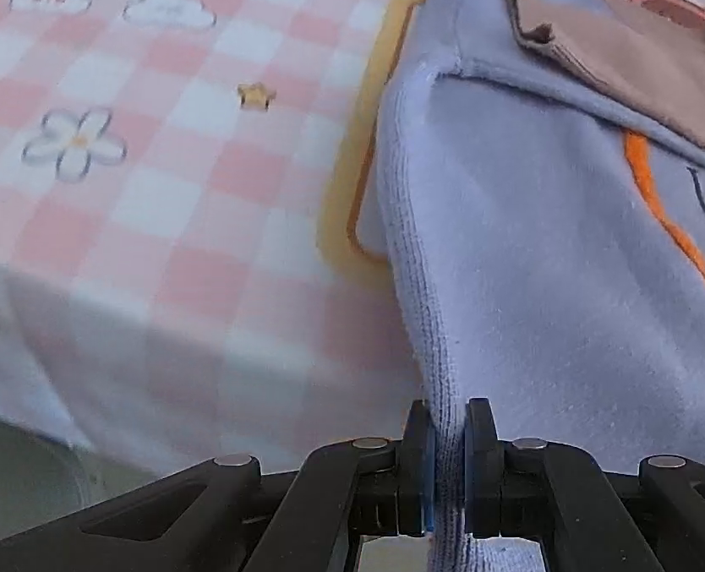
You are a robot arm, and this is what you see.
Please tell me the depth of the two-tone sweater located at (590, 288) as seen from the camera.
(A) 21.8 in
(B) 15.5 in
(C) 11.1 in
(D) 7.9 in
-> D
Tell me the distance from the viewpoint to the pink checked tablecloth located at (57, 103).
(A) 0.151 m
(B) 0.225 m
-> B
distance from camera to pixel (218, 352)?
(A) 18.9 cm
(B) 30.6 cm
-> A
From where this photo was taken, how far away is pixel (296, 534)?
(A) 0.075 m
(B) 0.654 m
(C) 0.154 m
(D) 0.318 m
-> A
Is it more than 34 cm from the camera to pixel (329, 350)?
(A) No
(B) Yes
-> A
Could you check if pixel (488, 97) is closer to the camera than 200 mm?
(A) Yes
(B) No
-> B
